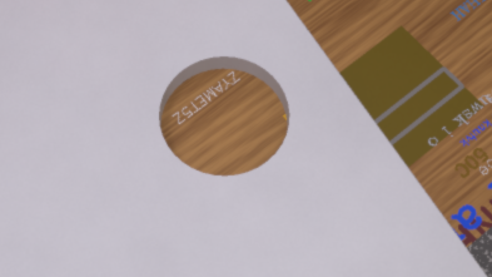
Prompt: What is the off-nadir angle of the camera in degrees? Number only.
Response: 23

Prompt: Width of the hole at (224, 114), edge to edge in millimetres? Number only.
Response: 45

